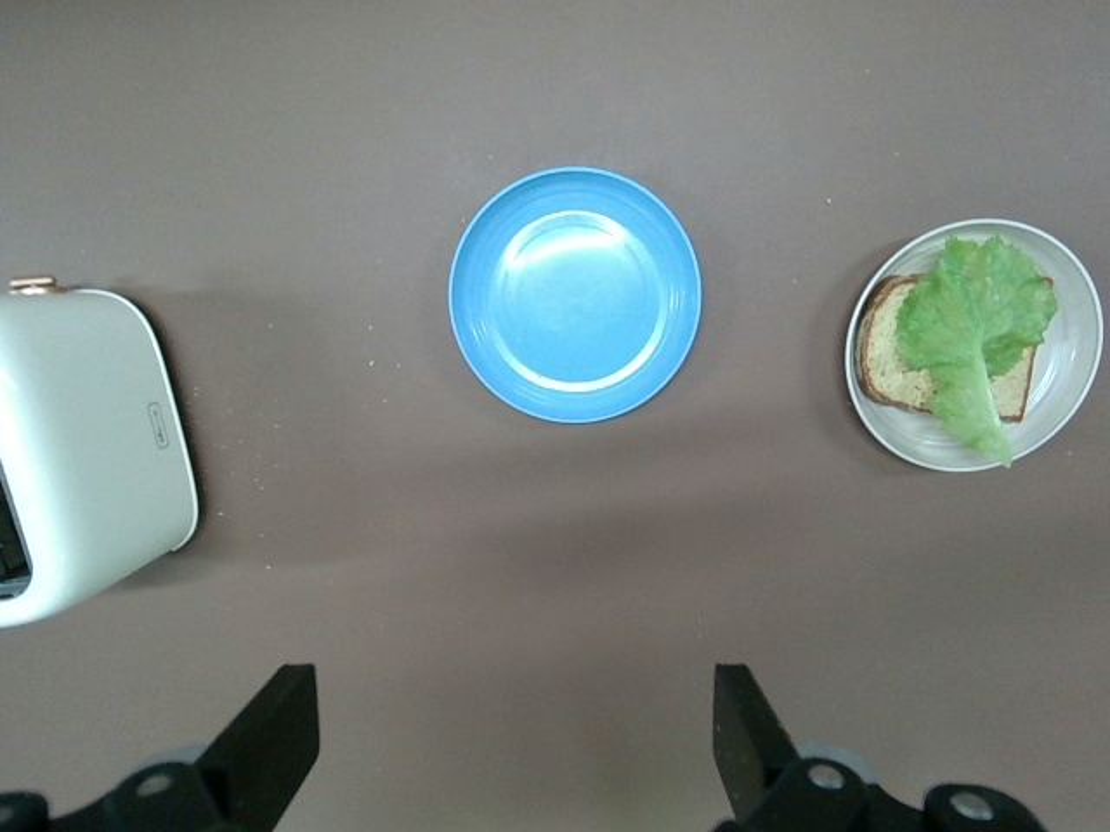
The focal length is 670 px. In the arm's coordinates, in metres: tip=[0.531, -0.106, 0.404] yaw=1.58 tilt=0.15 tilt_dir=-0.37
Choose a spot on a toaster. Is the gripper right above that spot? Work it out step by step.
Toaster: pixel (94, 455)
Going straight down, the gripper lands at: (574, 389)
Error right in the image ≈ -0.337 m
Error up in the image ≈ -0.022 m
Image right, in the arm's axes = (cos(yaw), sin(yaw)) = (cos(1.58), sin(1.58)) = (-0.009, 1.000)
Image up, in the arm's axes = (-sin(yaw), cos(yaw)) = (-1.000, -0.009)
Move = error right × image right + error up × image up = -0.337 × (-0.009, 1.000) + (-0.022) × (-1.000, -0.009) = (0.025, -0.337) m
New position = tip + move = (0.531, -0.106) + (0.025, -0.337) = (0.556, -0.443) m
Length of the move = √(0.025² + (-0.337)²) = 0.338 m
Lined up (within 0.02 m)? 0.338 ≥ 0.02, so no
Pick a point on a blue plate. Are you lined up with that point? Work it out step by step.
Blue plate: pixel (576, 281)
Going straight down, the gripper lands at: (574, 389)
Error right in the image ≈ 0.003 m
Error up in the image ≈ 0.088 m
Image right, in the arm's axes = (cos(yaw), sin(yaw)) = (cos(1.58), sin(1.58)) = (-0.009, 1.000)
Image up, in the arm's axes = (-sin(yaw), cos(yaw)) = (-1.000, -0.009)
Move = error right × image right + error up × image up = 0.003 × (-0.009, 1.000) + 0.088 × (-1.000, -0.009) = (-0.088, 0.002) m
New position = tip + move = (0.531, -0.106) + (-0.088, 0.002) = (0.443, -0.104) m
Length of the move = √((-0.088)² + 0.002²) = 0.088 m
Lined up (within 0.02 m)? 0.088 ≥ 0.02, so no
